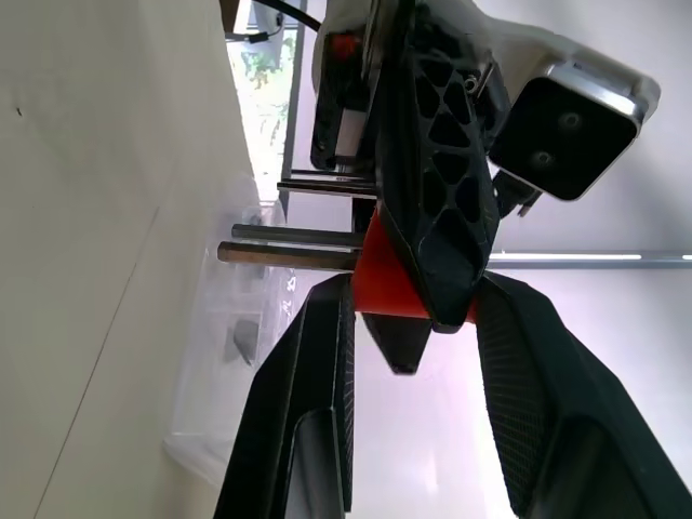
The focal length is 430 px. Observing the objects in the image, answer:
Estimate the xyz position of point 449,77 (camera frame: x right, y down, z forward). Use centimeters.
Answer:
(2.8, -4.7, 10.9)

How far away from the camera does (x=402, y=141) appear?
99mm

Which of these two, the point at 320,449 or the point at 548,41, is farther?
the point at 548,41

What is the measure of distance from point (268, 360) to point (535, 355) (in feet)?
0.141

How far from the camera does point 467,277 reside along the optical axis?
0.293 ft

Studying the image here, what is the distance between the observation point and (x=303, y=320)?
0.251 ft

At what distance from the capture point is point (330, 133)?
0.130 metres

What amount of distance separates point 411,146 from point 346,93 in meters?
0.035

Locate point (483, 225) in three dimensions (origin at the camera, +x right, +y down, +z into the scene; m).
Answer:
(0.030, -0.007, 0.090)

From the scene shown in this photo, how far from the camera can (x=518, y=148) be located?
0.506 ft

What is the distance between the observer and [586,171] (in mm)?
152

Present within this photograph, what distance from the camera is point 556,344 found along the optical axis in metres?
0.069

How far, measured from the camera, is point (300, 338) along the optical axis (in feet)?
0.240

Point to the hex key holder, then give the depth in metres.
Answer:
(380,287), 0.094 metres

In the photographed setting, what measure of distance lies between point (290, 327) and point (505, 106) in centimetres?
9.7

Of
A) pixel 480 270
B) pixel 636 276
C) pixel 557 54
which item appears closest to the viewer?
pixel 480 270

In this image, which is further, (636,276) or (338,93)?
(636,276)

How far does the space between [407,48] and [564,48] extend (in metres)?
0.062
